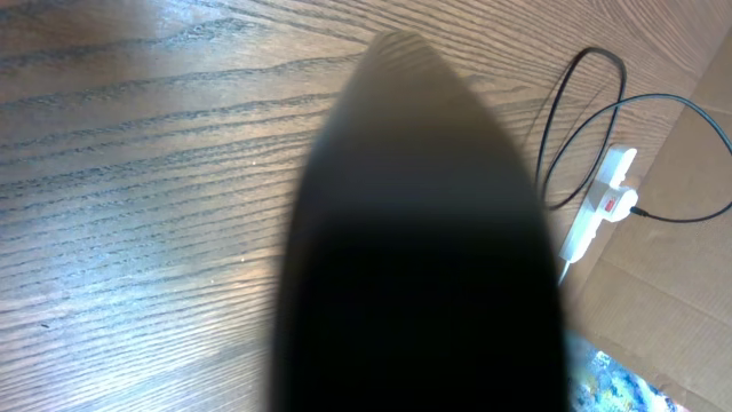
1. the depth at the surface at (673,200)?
0.792 m
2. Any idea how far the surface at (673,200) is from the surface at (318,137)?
0.902 m
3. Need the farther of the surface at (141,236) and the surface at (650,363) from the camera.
the surface at (650,363)
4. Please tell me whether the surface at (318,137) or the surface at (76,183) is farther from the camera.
the surface at (318,137)
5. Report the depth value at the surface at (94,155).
0.143 m
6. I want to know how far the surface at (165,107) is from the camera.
0.151 m
